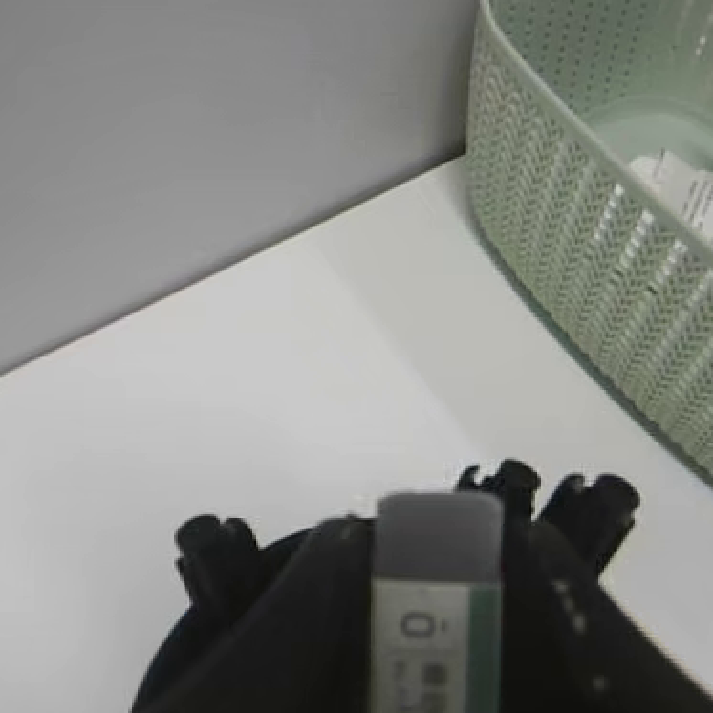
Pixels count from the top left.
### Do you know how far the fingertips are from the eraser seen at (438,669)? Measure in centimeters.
1.7

